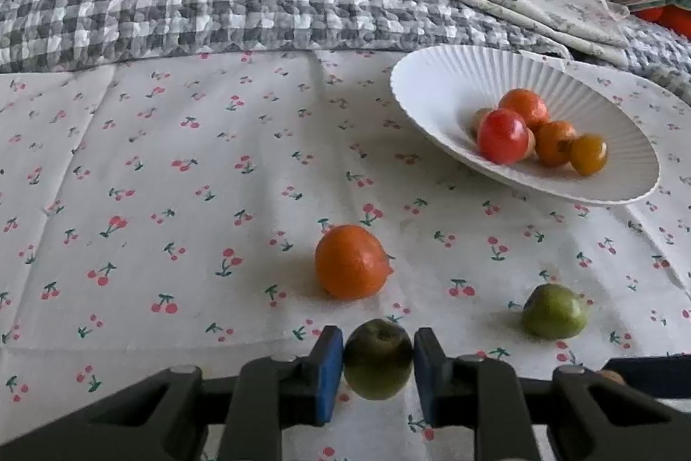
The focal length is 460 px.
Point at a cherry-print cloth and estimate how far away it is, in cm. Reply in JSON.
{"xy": [91, 230], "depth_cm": 23.0}
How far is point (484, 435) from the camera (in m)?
0.07
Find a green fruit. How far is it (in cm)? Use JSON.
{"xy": [379, 348], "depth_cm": 14.0}
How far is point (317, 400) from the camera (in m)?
0.10
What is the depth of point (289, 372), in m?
0.10
